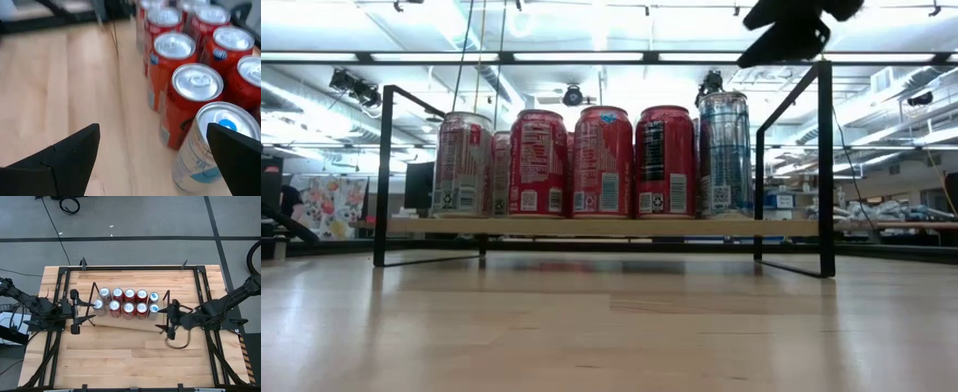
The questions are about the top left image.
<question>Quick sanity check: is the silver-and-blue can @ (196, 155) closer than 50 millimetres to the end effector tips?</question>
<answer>no</answer>
